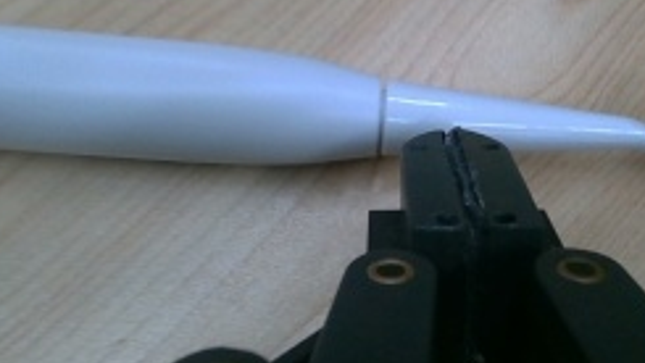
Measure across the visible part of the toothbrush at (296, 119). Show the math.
Physical size ~ 2.2 cm
Edge pixels: (294, 163), (301, 58)
Size in the image = sqrt((301 - 294)**2 + (163 - 58)**2) = 105 px
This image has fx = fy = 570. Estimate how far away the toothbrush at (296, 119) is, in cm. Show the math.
Distance from the camera = focal length * physical size / size in the image = 570 * 2.2 / 105 = 11.9 cm
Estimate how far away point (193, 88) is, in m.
0.112
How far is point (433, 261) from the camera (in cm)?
7.8
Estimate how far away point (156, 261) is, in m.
0.119
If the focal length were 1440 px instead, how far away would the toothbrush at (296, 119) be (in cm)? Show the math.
Distance from the camera = focal length * physical size / size in the image = 1440 * 2.2 / 105 = 30.2 cm
